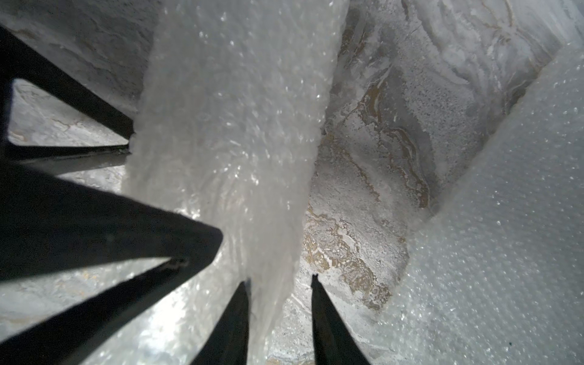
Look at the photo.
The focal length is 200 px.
Prompt: The point at (380, 266) is how far from the camera?
Response: Maybe 19.6 cm.

Prompt: Could you work out the distance between the point at (319, 276) and the point at (396, 300)?
Response: roughly 8.6 cm

Prompt: Tell me the distance from the viewpoint to the point at (319, 276).
Response: 18.8 cm.

